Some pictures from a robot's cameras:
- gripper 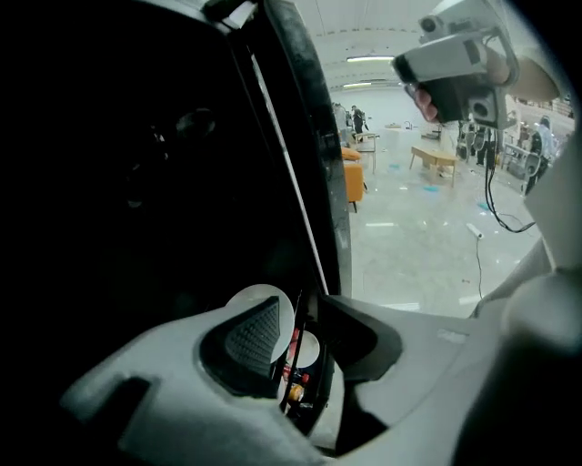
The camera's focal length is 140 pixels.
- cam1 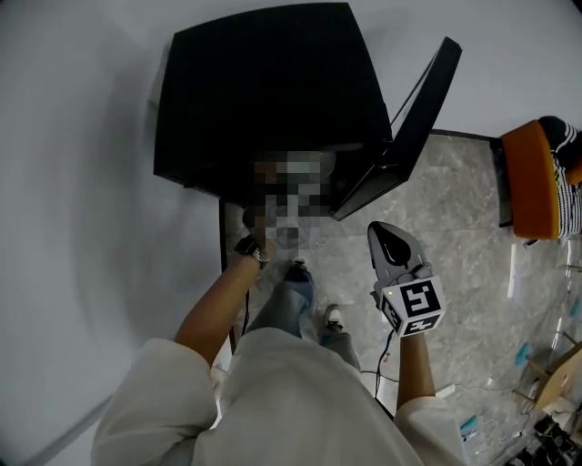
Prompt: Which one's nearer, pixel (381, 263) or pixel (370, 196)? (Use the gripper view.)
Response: pixel (381, 263)

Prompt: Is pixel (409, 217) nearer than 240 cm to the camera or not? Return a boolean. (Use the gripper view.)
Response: true

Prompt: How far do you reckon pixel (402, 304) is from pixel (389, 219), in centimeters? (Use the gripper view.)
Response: 87.3 cm

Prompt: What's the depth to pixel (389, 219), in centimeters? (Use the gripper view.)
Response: 125.3 cm

